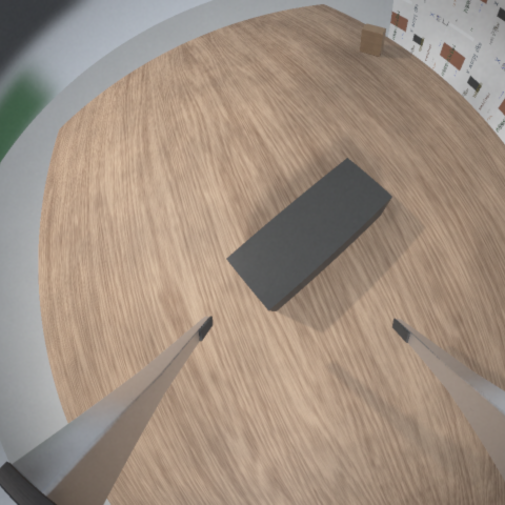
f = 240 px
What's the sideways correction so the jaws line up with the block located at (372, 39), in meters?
0.110 meters to the right.

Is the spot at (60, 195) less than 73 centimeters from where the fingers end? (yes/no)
yes

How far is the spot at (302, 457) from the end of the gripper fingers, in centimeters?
That's about 12.8 centimeters.

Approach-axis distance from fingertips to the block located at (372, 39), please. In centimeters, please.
Still 15.2 centimeters.

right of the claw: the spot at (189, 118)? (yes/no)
no

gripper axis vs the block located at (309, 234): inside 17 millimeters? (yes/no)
no

